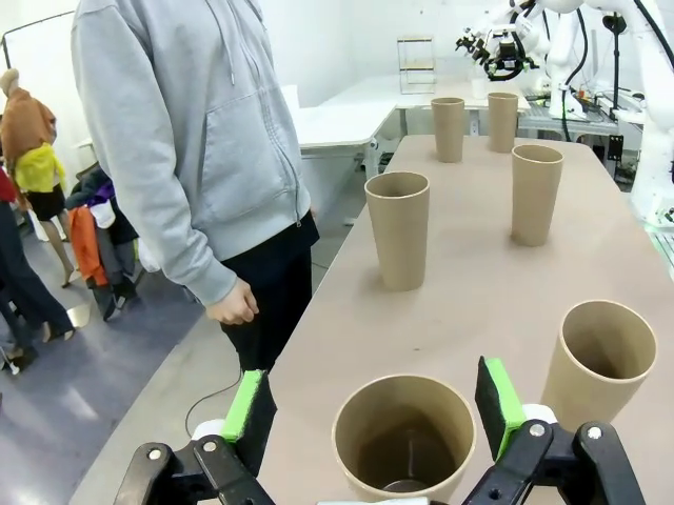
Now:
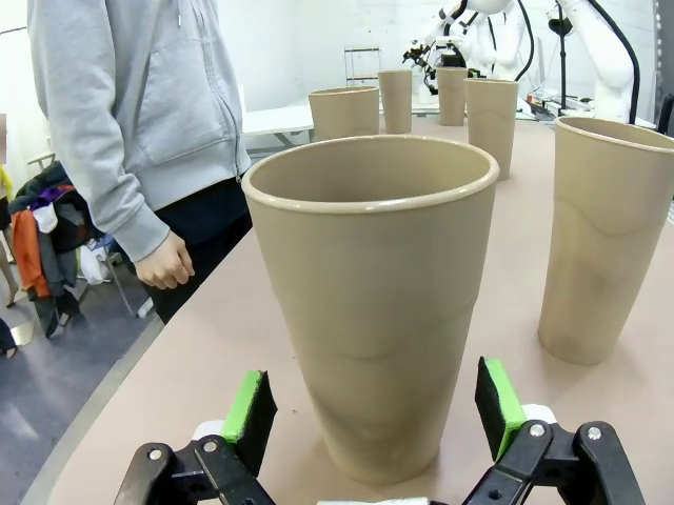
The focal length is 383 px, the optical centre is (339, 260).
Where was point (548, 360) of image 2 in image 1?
hidden
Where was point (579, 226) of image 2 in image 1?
[560, 406]
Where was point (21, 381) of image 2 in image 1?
[79, 363]
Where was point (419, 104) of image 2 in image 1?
[473, 99]
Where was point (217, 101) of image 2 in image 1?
[277, 153]
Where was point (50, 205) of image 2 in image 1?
[107, 202]
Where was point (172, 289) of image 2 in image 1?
[238, 325]
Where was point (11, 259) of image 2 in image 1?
[63, 237]
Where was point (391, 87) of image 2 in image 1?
[443, 119]
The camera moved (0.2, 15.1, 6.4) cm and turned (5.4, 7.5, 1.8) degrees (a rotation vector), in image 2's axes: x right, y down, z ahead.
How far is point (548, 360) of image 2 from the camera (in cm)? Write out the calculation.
Same point in image 1: hidden, so can't triangulate
Depth ≈ 24.3 cm
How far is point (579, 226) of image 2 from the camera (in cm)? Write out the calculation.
Same point in image 1: (560, 406)
Lens distortion: too large to triangulate
Depth ≈ 19.2 cm
